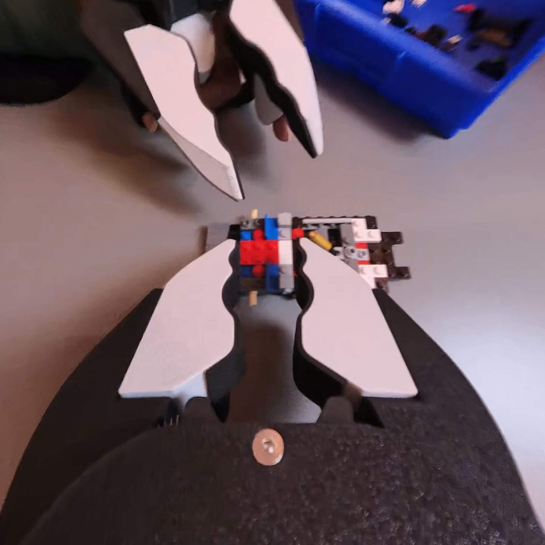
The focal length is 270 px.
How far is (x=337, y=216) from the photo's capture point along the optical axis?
0.187 metres

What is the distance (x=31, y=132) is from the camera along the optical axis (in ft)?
0.707

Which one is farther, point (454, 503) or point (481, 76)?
point (481, 76)

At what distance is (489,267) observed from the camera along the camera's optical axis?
0.569 ft

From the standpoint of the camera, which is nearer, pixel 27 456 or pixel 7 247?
pixel 27 456

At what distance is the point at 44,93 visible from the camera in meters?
0.223

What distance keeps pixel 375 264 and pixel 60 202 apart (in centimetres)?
22.8

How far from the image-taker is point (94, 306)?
0.553ft

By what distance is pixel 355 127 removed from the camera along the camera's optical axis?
0.697 feet

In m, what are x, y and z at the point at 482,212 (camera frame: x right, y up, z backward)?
(0.145, 0.042, -0.186)

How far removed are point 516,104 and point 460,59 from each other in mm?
63

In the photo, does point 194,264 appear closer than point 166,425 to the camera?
No

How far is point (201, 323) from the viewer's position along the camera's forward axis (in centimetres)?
8.1

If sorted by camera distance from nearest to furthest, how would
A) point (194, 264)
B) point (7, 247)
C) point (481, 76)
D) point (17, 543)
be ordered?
1. point (17, 543)
2. point (194, 264)
3. point (481, 76)
4. point (7, 247)

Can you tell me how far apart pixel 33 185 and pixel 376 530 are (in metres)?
0.274

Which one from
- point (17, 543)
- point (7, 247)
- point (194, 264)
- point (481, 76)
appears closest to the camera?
point (17, 543)

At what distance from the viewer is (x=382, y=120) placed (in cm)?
21.5

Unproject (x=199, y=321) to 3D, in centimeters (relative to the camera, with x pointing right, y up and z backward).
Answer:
(-2.2, -1.4, -8.2)

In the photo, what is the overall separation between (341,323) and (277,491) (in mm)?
46

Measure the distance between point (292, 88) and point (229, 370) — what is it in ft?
0.465

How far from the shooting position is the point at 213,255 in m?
0.112

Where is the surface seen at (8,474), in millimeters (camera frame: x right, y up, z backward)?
(-136, -103, -141)

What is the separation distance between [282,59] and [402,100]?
0.383 feet
